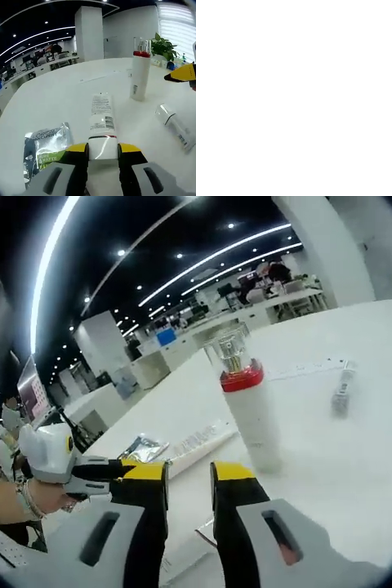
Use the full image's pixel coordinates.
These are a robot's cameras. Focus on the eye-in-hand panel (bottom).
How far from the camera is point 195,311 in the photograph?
506.1 centimetres

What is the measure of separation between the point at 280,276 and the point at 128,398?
4.476 meters

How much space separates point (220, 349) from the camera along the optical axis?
0.138 m

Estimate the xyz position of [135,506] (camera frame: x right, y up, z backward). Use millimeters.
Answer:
(-26, -51, -61)

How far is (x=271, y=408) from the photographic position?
0.147 meters

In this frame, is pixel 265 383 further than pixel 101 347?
No

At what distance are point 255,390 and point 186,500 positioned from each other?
173 mm

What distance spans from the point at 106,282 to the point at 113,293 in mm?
735

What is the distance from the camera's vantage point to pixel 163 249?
274.7 cm

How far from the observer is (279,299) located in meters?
2.113

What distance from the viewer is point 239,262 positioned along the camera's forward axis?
4.111 m

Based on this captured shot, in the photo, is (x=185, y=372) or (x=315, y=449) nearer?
(x=315, y=449)

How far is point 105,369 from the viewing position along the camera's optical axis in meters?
4.319

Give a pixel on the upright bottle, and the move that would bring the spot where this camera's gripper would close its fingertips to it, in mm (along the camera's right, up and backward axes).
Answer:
(248, 404), offset (39, 42, -14)

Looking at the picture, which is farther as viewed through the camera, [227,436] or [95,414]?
[95,414]

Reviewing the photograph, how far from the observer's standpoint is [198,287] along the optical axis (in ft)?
15.754

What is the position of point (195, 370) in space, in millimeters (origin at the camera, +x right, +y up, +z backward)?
(-1, 90, -716)

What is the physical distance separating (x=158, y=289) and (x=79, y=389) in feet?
13.174
